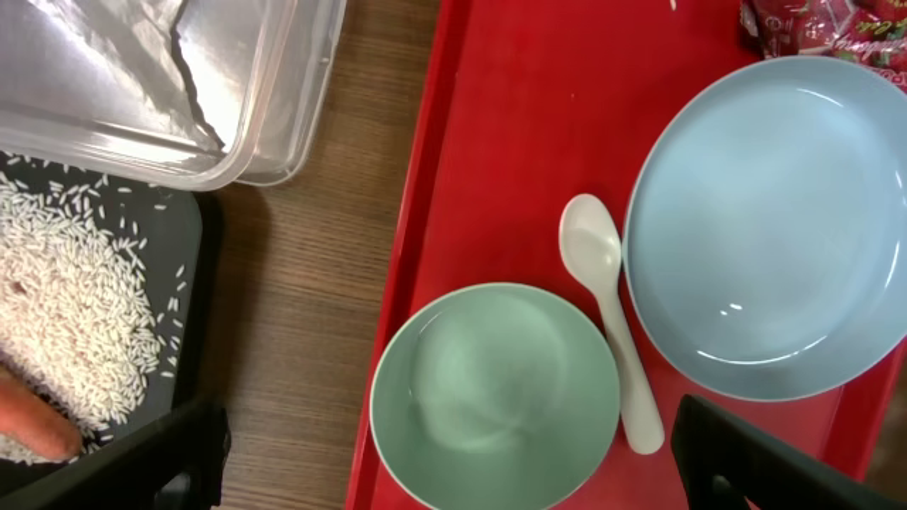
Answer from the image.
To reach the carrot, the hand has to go left.
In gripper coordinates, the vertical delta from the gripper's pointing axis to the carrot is 4.1 inches down.
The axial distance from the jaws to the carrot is 3.8 inches.
